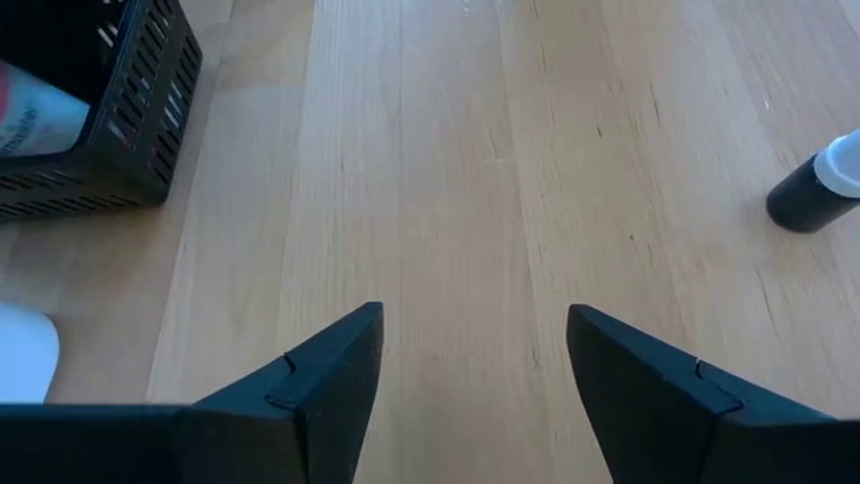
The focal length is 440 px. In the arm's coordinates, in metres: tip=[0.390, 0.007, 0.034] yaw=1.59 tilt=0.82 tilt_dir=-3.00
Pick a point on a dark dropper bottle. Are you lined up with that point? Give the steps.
Dark dropper bottle: at (817, 188)
Where the gripper would land if lowered straight down: (480, 356)
Gap right in the picture ≈ 0.106 m
Gap up in the picture ≈ 0.042 m
Picture right, in the arm's axes = (cos(yaw), sin(yaw)) = (cos(1.59), sin(1.59)) = (-0.019, 1.000)
Picture up, in the arm's axes = (-sin(yaw), cos(yaw)) = (-1.000, -0.019)
Move = gap right · picture right + gap up · picture up = 0.106 · (-0.019, 1.000) + 0.042 · (-1.000, -0.019) = (-0.044, 0.105) m
Target = tip + move = (0.390, 0.007) + (-0.044, 0.105) = (0.346, 0.112) m
Length of the move = √((-0.044)² + 0.105²) = 0.114 m
Lined up (within 0.02 m)? 0.114 ≥ 0.02, so no
